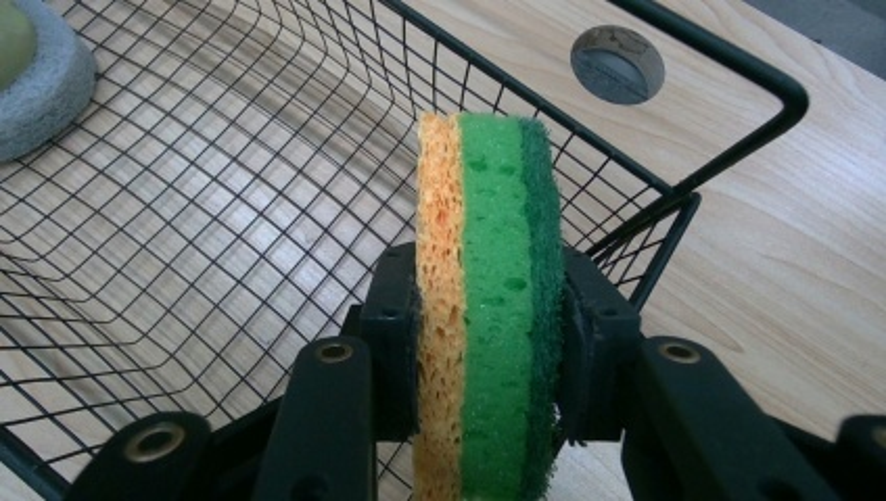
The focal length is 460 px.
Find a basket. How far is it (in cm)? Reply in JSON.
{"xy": [203, 213], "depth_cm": 19.0}
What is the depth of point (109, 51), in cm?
21.0
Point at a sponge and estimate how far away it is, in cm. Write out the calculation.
Pixel: (487, 241)
Opposite edges: (422, 306), (556, 307)
Size in pixels = √((556 - 422)² + (307 - 306)²) = 134 px
Physical size ≈ 2.4 cm
Depth = focal length × physical size / size in pixels = 460 × 2.4 / 134 = 8.2 cm
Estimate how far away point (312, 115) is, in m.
0.207
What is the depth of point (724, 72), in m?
0.233
